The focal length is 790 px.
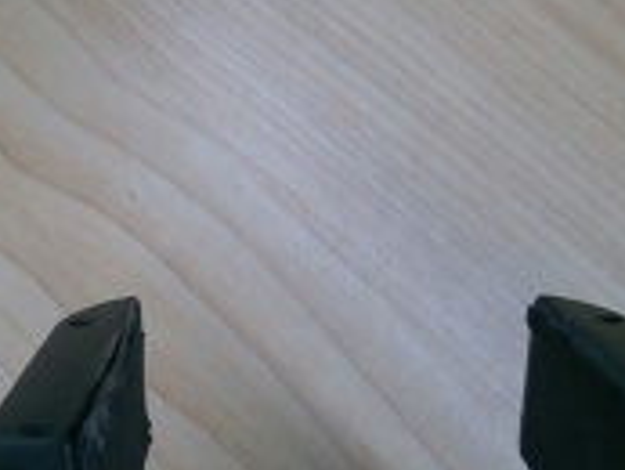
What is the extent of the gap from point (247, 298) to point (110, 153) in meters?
0.040

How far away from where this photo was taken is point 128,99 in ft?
0.525

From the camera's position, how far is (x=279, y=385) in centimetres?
14.1

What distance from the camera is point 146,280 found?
14.6cm

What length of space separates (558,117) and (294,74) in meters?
0.055

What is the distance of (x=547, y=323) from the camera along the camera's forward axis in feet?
0.310

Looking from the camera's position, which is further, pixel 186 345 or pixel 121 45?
pixel 121 45

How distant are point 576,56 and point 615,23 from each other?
0.50 inches

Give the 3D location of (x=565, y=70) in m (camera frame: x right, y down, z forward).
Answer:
(0.053, -0.034, 0.171)

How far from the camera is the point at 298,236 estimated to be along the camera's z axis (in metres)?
0.152

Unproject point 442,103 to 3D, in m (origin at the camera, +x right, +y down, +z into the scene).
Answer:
(0.026, -0.027, 0.166)

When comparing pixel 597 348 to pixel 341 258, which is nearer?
pixel 597 348

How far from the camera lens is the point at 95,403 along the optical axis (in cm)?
7.4

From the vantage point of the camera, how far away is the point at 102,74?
6.37 inches

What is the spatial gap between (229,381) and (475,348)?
46mm

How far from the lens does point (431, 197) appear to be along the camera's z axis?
0.517ft

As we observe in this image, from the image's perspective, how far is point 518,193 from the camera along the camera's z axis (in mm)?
159

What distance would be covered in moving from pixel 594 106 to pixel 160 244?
0.306ft

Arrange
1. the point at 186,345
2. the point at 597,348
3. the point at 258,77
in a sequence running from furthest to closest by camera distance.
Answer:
the point at 258,77, the point at 186,345, the point at 597,348

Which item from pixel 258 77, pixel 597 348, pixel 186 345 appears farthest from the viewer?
pixel 258 77

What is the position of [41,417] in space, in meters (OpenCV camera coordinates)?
(-0.025, 0.017, 0.069)

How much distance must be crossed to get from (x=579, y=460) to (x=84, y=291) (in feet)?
0.309
